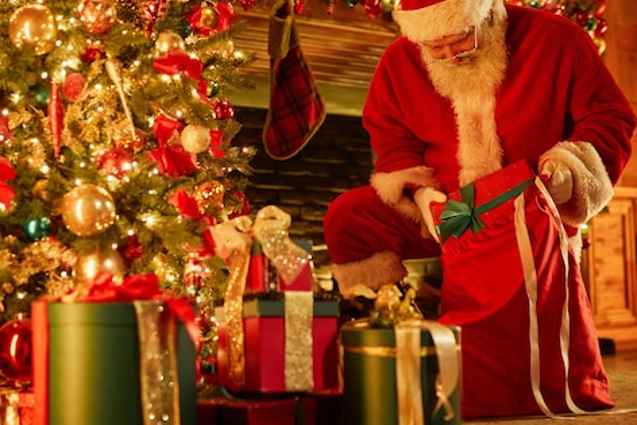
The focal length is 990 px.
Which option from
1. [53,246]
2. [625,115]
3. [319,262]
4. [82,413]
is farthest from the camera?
[319,262]

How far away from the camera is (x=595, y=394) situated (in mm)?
2413

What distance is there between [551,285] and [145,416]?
1173 mm

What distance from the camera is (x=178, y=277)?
8.08 feet

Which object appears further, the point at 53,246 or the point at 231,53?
the point at 231,53

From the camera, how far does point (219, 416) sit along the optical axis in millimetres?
1785

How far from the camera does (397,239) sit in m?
2.81

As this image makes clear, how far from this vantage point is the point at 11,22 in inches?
81.4

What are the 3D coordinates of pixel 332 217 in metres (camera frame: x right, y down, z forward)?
(0.04, 0.02, 2.87)

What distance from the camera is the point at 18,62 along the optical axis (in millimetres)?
2093

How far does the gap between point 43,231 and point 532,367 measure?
3.79 feet

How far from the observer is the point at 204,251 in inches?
89.0

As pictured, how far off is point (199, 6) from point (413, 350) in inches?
55.6

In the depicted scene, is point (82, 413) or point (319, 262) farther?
point (319, 262)

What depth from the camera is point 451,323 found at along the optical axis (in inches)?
96.9

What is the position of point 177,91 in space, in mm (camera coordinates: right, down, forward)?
(-333, -287, 2318)

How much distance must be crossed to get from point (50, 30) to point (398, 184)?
106 cm

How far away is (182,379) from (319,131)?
10.6 feet

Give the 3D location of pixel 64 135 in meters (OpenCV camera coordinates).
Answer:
(-0.58, -0.18, 2.24)

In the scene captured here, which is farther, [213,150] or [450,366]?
[213,150]

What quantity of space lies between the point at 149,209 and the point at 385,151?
2.87 feet

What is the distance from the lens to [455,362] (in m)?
1.80

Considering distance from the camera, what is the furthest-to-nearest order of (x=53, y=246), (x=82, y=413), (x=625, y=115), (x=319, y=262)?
(x=319, y=262), (x=625, y=115), (x=53, y=246), (x=82, y=413)
